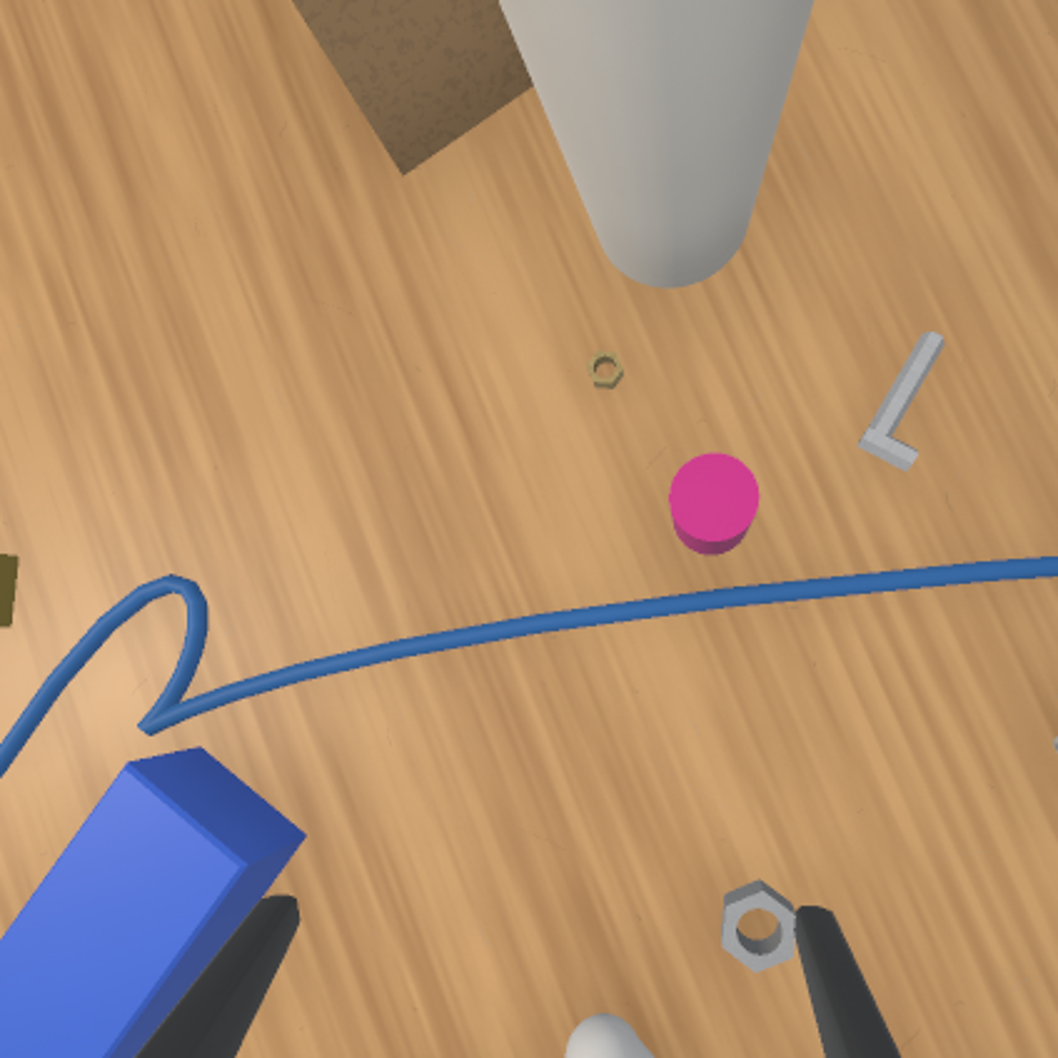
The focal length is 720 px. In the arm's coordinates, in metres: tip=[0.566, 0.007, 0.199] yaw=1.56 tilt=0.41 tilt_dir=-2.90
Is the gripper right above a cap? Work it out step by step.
Cap: pixel (712, 502)
Going straight down, the gripper lands at: (617, 783)
Error right in the picture ≈ 0.026 m
Error up in the picture ≈ 0.077 m
Picture right, in the arm's axes = (cos(yaw), sin(yaw)) = (cos(1.56), sin(1.56)) = (0.011, 1.000)
Picture up, in the arm's axes = (-sin(yaw), cos(yaw)) = (-1.000, 0.011)
Move = error right · picture right + error up · picture up = 0.026 · (0.011, 1.000) + 0.077 · (-1.000, 0.011) = (-0.077, 0.027) m
Target = tip + move = (0.566, 0.007) + (-0.077, 0.027) = (0.489, 0.034) m
Length of the move = √((-0.077)² + 0.027²) = 0.082 m
Lined up (within 0.02 m)? 0.082 ≥ 0.02, so no
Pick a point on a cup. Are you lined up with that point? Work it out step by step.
Cup: pixel (662, 118)
Going straight down, the gripper lands at: (617, 783)
Error right in the picture ≈ 0.014 m
Error up in the picture ≈ 0.142 m
Picture right, in the arm's axes = (cos(yaw), sin(yaw)) = (cos(1.56), sin(1.56)) = (0.011, 1.000)
Picture up, in the arm's axes = (-sin(yaw), cos(yaw)) = (-1.000, 0.011)
Move = error right · picture right + error up · picture up = 0.014 · (0.011, 1.000) + 0.142 · (-1.000, 0.011) = (-0.142, 0.016) m
Target = tip + move = (0.566, 0.007) + (-0.142, 0.016) = (0.424, 0.023) m
Length of the move = √((-0.142)² + 0.016²) = 0.143 m
Lined up (within 0.02 m)? 0.143 ≥ 0.02, so no
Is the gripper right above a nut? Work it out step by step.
Nut: pixel (764, 946)
Going straight down, the gripper lands at: (617, 783)
Error right in the picture ≈ 0.042 m
Error up in the picture ≈ -0.043 m
Picture right, in the arm's axes = (cos(yaw), sin(yaw)) = (cos(1.56), sin(1.56)) = (0.011, 1.000)
Picture up, in the arm's axes = (-sin(yaw), cos(yaw)) = (-1.000, 0.011)
Move = error right · picture right + error up · picture up = 0.042 · (0.011, 1.000) + (-0.043) · (-1.000, 0.011) = (0.043, 0.042) m
Target = tip + move = (0.566, 0.007) + (0.043, 0.042) = (0.609, 0.049) m
Length of the move = √(0.043² + 0.042²) = 0.060 m
Lined up (within 0.02 m)? 0.060 ≥ 0.02, so no
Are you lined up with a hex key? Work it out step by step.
Hex key: pixel (899, 402)
Going straight down, the gripper lands at: (617, 783)
Error right in the picture ≈ 0.079 m
Error up in the picture ≈ 0.111 m
Picture right, in the arm's axes = (cos(yaw), sin(yaw)) = (cos(1.56), sin(1.56)) = (0.011, 1.000)
Picture up, in the arm's axes = (-sin(yaw), cos(yaw)) = (-1.000, 0.011)
Move = error right · picture right + error up · picture up = 0.079 · (0.011, 1.000) + 0.111 · (-1.000, 0.011) = (-0.110, 0.080) m
Target = tip + move = (0.566, 0.007) + (-0.110, 0.080) = (0.456, 0.087) m
Length of the move = √((-0.110)² + 0.080²) = 0.136 m
Lined up (within 0.02 m)? 0.136 ≥ 0.02, so no
